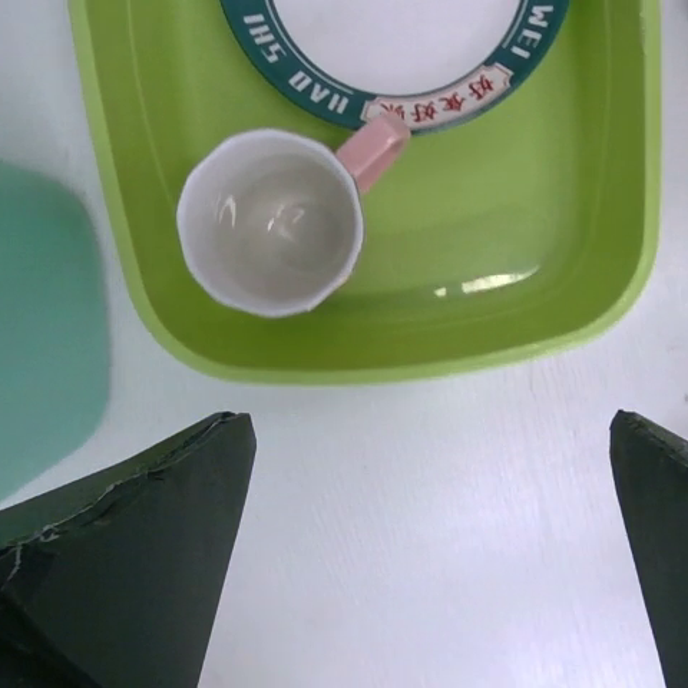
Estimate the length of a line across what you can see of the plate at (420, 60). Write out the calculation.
Physical size ≈ 15.3 cm
Opposite edges: (255, 65), (535, 65)
Apparent size = 535 − 255 = 280 px
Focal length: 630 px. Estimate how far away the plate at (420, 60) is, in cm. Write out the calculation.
Depth = focal length × physical size / apparent size = 630 × 15.3 / 280 = 34.4 cm
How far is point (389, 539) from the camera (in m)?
0.422
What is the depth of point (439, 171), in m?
0.389
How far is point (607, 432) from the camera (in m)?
0.416
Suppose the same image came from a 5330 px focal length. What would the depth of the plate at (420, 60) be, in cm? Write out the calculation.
Depth = focal length × physical size / apparent size = 5330 × 15.3 / 280 = 291.2 cm
